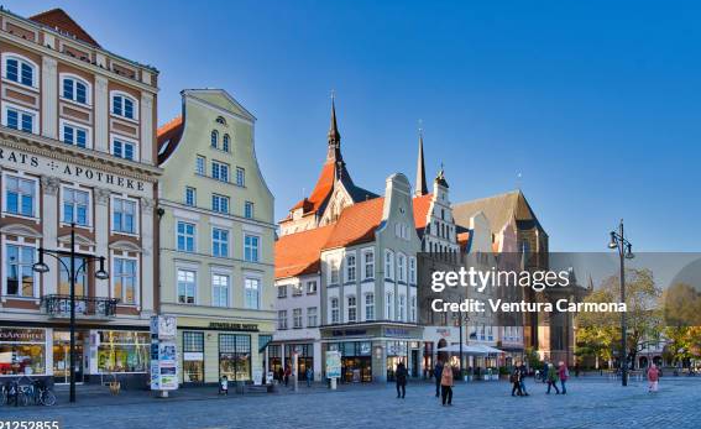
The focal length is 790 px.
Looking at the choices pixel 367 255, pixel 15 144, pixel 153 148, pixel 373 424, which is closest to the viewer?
pixel 373 424

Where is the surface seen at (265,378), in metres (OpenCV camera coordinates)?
(-5.21, 10.04, 48.52)

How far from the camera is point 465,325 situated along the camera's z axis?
7606 cm

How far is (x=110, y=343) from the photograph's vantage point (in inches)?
1688

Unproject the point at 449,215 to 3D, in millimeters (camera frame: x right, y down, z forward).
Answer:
(9416, 118, 75648)

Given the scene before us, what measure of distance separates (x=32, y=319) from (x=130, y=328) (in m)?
6.27

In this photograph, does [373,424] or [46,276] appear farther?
[46,276]

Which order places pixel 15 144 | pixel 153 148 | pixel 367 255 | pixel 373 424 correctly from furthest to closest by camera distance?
pixel 367 255 > pixel 153 148 > pixel 15 144 > pixel 373 424

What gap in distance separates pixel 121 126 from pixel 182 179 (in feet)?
16.8

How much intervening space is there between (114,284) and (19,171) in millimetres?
8159

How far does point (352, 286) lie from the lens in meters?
66.7

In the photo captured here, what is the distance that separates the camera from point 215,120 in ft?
168

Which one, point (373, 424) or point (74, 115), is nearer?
point (373, 424)

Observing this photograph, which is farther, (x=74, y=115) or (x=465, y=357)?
(x=465, y=357)

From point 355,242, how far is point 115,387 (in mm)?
30703

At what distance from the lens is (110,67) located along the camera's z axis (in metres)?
44.8

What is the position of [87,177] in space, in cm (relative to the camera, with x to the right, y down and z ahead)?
(-1412, -199, 4255)

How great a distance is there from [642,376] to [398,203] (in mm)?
23841

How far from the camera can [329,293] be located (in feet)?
226

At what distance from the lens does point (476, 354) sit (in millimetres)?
71754

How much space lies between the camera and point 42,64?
134 feet

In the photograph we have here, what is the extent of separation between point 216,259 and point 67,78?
14585mm

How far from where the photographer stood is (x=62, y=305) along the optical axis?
1562 inches
